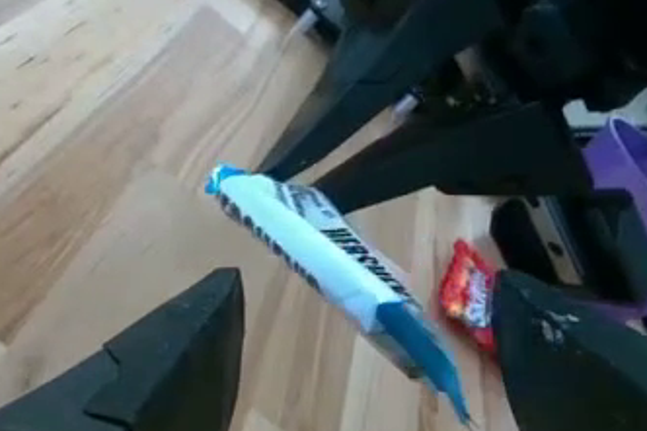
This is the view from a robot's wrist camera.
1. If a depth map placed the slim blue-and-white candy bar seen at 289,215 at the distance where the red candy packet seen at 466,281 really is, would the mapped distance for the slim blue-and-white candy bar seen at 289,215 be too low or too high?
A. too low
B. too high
B. too high
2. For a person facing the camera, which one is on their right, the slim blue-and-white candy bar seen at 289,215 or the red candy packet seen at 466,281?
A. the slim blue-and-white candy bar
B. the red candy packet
A. the slim blue-and-white candy bar
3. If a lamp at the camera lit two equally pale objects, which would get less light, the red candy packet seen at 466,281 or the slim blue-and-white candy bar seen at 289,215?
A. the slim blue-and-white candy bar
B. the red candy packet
B. the red candy packet
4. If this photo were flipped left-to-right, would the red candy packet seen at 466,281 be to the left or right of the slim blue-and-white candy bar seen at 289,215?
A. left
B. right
A. left
